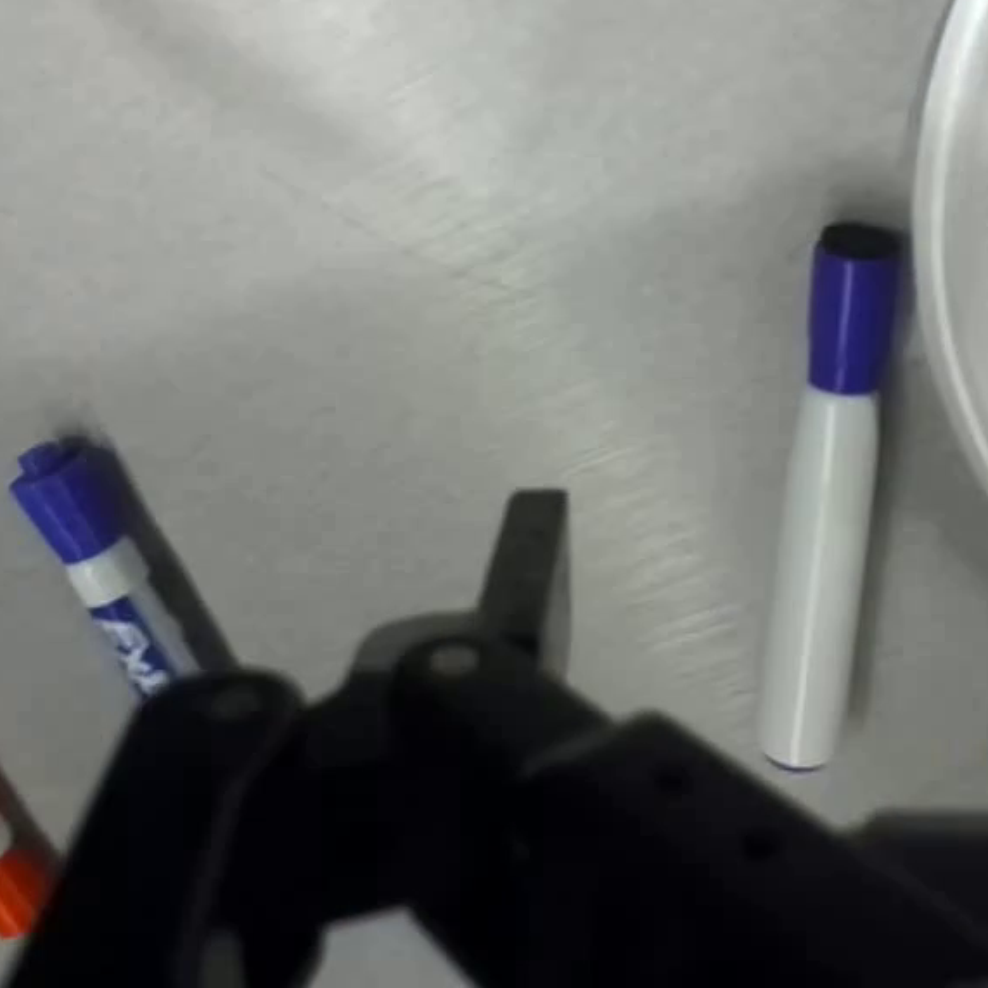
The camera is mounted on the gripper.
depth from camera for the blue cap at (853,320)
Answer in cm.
about 25.3 cm
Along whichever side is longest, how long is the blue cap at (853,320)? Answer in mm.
about 34 mm
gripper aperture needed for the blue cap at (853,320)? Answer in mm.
about 17 mm
